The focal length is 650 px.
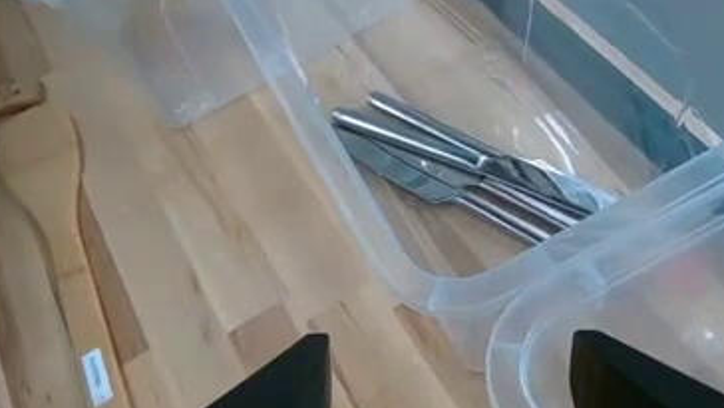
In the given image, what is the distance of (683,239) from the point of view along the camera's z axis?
214 mm

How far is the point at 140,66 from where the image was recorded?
0.430 meters

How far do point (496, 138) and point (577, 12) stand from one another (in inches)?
3.60

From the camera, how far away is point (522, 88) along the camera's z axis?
44.4 centimetres

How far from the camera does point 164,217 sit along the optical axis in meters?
0.447

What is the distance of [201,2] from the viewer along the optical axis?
40.7 cm

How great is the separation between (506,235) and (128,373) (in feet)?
0.792

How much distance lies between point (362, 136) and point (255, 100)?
96 mm

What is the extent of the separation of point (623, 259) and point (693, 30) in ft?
0.501

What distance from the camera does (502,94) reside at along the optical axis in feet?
1.458

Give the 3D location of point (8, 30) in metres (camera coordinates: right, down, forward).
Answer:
(-0.310, -0.151, 0.593)

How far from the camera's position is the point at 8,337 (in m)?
0.419

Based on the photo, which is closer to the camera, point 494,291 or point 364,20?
point 494,291

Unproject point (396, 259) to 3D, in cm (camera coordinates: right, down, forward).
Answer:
(1.2, 2.0, 22.5)

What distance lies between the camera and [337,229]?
0.413 meters

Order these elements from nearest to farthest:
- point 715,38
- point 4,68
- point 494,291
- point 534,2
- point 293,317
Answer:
point 494,291
point 715,38
point 293,317
point 534,2
point 4,68

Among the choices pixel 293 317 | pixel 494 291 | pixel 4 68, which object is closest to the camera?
pixel 494 291

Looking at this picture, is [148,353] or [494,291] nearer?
[494,291]

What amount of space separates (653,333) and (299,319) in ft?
0.656

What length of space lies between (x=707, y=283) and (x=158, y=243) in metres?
0.338

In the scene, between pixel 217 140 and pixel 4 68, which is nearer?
pixel 217 140

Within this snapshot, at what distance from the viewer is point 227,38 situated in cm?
44.1

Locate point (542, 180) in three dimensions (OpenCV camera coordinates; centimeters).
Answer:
(11.2, -1.5, 39.8)
